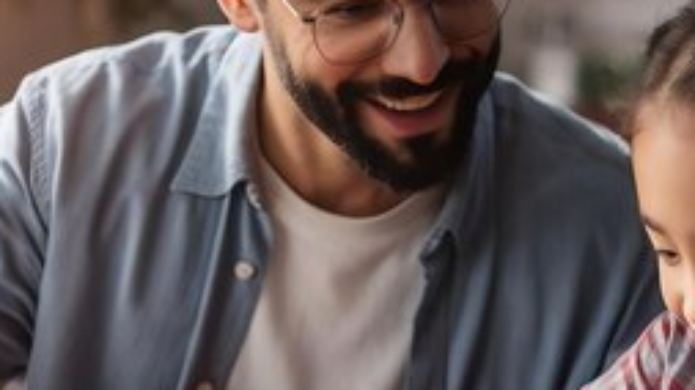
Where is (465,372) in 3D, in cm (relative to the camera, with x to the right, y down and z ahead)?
(11, 16, 214)

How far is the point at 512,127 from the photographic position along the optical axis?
2244 millimetres

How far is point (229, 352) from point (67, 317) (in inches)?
5.9

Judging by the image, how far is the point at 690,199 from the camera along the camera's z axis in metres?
1.61

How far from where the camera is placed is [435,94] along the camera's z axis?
2.06m

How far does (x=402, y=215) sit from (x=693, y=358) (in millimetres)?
435

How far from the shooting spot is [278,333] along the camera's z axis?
2173 millimetres

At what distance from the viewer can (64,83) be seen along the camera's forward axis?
2.24m

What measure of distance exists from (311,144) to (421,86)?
20 cm

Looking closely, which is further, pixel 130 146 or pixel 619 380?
pixel 130 146

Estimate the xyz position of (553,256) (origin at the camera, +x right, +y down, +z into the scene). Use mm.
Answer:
(187, 56, 2172)

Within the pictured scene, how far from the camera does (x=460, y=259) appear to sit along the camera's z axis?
217 cm

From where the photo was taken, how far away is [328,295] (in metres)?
2.18

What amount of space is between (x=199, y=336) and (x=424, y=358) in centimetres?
20

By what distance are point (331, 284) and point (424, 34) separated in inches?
11.0

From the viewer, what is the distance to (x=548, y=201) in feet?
7.21

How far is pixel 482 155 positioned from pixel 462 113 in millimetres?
117

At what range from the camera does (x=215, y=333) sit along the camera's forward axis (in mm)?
2165

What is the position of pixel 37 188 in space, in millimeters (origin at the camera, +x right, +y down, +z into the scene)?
(-284, -6, 2204)

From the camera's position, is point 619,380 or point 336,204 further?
point 336,204
